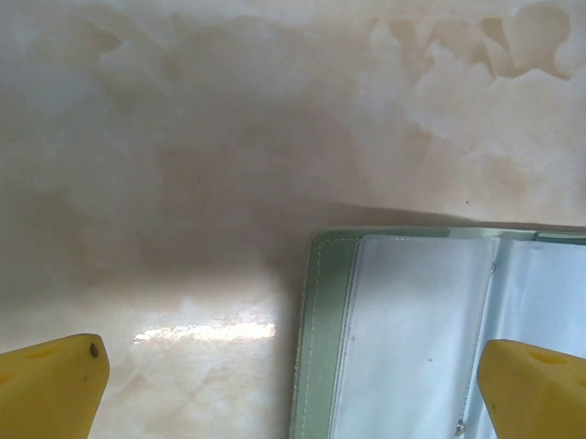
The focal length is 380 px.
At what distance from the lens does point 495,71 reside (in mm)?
139

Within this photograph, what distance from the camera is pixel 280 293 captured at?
0.133 m

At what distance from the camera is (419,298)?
14.7cm

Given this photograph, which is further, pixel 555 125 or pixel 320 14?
pixel 555 125

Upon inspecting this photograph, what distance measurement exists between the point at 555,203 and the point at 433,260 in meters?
0.062

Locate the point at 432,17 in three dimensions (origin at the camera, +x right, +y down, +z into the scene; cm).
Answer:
(4.8, -7.0, 12.9)

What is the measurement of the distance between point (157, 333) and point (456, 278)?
114 mm

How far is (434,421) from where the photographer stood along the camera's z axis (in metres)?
0.160

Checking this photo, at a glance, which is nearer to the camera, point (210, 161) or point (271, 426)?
point (210, 161)

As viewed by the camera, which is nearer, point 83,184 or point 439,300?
point 83,184

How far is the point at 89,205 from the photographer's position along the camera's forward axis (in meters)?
0.112

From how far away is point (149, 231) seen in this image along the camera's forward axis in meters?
0.118

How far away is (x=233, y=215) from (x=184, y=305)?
3.4 cm

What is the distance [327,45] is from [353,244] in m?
0.068

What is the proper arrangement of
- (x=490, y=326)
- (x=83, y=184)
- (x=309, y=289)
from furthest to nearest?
(x=490, y=326) → (x=309, y=289) → (x=83, y=184)

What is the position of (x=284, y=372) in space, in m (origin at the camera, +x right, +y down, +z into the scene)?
(-0.003, 0.057, 0.138)

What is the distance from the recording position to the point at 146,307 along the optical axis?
12.2 cm

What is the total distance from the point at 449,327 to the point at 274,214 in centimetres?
8.8

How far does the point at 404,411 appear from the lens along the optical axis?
156mm

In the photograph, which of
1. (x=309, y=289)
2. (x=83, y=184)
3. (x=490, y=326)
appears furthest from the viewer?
(x=490, y=326)

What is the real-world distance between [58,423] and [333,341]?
91 mm

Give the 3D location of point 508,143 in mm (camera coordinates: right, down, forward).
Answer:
(84, -30, 145)

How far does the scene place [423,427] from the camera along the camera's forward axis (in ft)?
0.524
